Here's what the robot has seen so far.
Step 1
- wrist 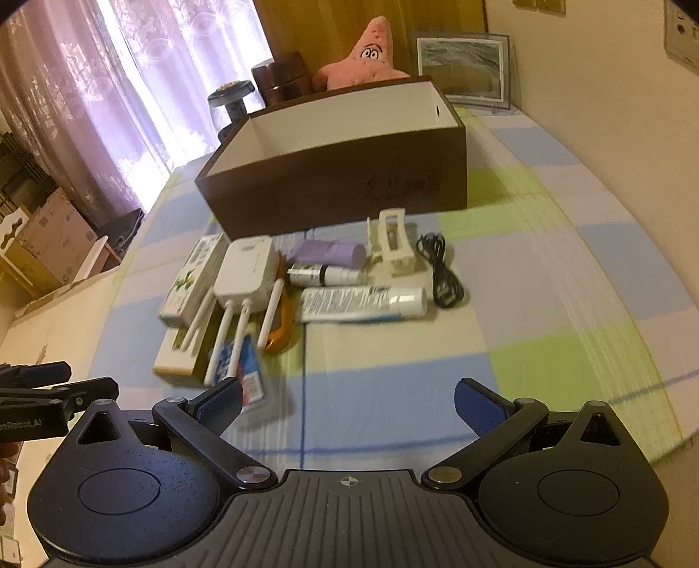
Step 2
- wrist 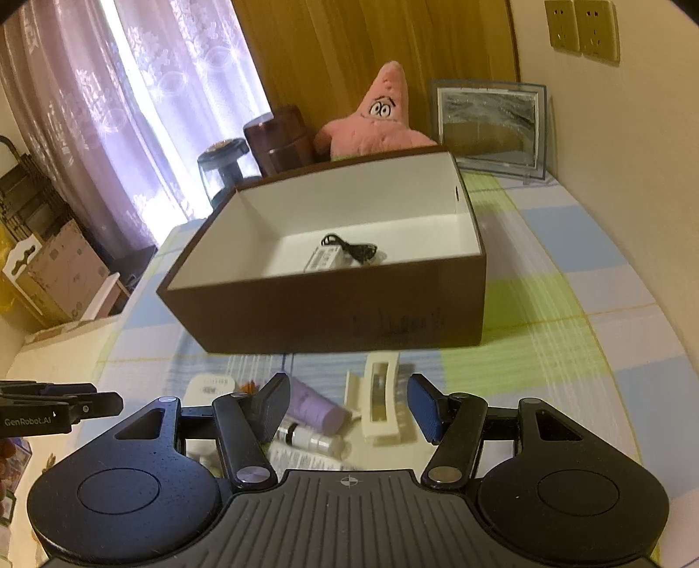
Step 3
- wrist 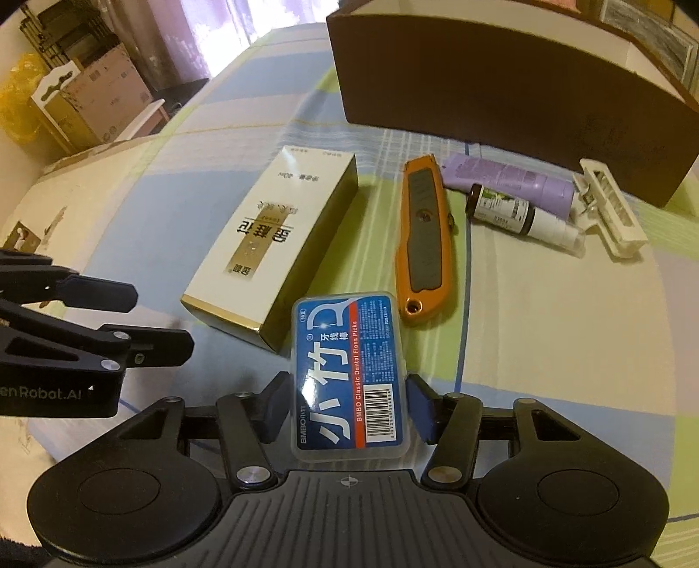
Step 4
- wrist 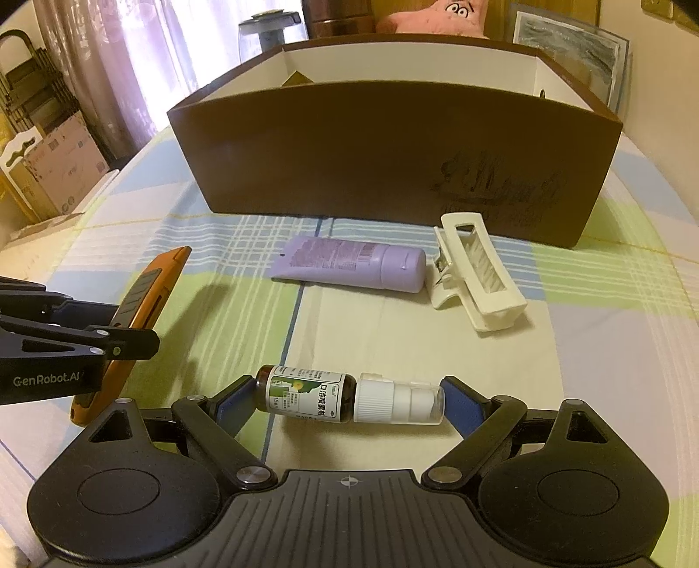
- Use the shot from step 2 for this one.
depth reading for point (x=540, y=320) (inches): 12.3
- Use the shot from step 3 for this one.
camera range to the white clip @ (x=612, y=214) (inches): 6.9
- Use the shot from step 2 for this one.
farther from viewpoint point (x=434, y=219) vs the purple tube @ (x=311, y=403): point (x=434, y=219)
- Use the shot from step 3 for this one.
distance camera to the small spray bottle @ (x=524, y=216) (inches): 7.5
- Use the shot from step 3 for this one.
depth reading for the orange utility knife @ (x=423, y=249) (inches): 7.6
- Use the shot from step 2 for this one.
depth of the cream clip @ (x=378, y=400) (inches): 10.9
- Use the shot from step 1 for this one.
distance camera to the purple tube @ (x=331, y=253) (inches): 14.2
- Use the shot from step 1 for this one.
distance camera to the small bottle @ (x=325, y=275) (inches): 13.9
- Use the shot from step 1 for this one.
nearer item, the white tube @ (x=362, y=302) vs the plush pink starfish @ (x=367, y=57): white tube
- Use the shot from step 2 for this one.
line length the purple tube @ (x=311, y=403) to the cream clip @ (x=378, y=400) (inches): 2.4
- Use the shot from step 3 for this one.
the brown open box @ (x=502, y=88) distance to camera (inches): 7.7
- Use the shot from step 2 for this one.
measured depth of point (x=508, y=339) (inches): 12.2
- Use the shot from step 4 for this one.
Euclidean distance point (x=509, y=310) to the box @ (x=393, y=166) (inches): 4.9
